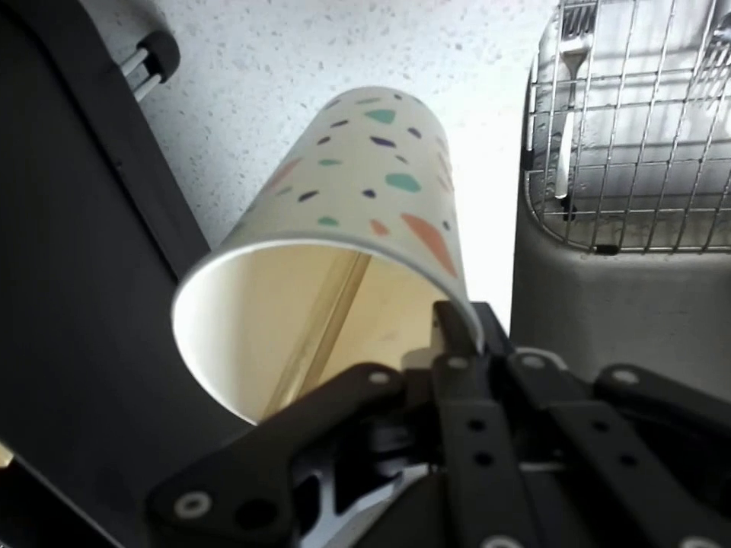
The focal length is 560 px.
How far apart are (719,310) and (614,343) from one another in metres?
0.117

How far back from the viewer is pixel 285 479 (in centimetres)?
9.1

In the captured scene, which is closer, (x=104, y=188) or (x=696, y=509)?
(x=696, y=509)

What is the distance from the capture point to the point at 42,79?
0.181m

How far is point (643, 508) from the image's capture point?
0.076 m

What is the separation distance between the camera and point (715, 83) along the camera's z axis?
0.460m

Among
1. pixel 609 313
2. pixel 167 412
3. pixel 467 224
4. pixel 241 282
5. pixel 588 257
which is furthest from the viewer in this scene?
pixel 588 257

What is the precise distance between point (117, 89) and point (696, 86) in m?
0.453

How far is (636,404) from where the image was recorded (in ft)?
0.372

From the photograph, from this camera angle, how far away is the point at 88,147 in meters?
0.199

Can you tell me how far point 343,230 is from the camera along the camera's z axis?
126mm

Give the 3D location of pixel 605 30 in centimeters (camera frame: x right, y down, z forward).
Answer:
(19.2, -19.5, 45.0)

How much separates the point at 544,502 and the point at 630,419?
37 millimetres

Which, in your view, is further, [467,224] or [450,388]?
[467,224]

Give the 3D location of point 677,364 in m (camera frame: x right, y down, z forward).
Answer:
(0.280, 0.082, 0.506)

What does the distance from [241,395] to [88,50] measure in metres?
0.135

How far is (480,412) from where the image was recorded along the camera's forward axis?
0.332 ft

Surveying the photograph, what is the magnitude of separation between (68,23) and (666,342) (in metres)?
0.527

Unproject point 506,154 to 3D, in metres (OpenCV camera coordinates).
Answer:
(0.070, -0.060, 0.280)

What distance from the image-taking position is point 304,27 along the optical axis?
0.251 meters

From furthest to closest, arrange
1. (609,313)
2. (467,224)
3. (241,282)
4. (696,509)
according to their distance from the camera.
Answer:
(609,313), (467,224), (241,282), (696,509)

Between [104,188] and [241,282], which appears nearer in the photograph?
[241,282]

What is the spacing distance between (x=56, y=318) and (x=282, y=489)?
0.420ft
